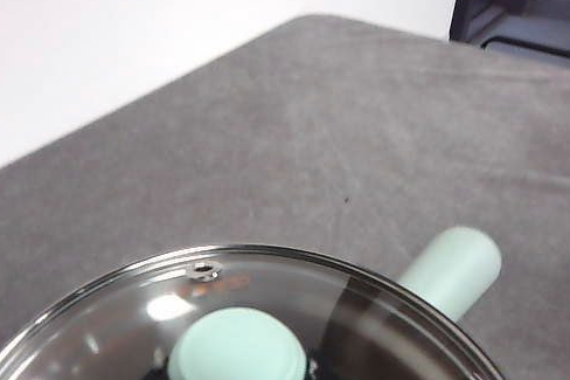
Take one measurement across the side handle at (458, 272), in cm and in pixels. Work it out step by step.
Physical size ≈ 3.1 cm
Opposite edges: (427, 245), (482, 293)
Apparent size = √((482 − 427)² + (293 − 245)²) = 73 px
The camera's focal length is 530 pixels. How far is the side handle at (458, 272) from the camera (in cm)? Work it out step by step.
Distance = focal length × physical size ÷ apparent size = 530 × 3.1 ÷ 73 = 22.5 cm
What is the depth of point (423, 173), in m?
0.48
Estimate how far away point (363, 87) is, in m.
0.60
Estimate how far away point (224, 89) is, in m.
0.61
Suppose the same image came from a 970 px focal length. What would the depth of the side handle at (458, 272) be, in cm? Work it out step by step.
Distance = focal length × physical size ÷ apparent size = 970 × 3.1 ÷ 73 = 41.2 cm
